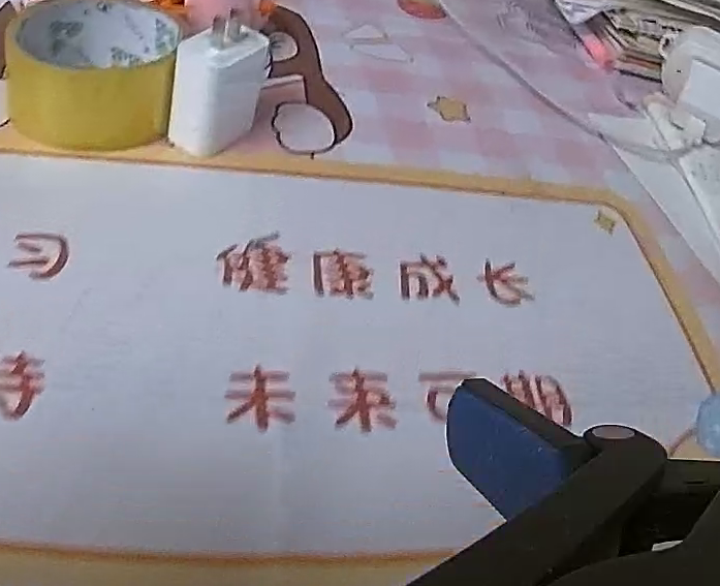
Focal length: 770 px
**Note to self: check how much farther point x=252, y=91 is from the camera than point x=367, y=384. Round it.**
7 cm

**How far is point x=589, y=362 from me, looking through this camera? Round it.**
32 cm

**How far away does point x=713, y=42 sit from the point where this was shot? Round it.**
48 cm

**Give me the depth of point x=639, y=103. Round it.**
51 cm

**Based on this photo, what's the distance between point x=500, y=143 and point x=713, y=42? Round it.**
20 cm

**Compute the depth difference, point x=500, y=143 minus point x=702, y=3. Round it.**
-8 cm

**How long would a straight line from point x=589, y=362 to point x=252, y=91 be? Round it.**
20 cm

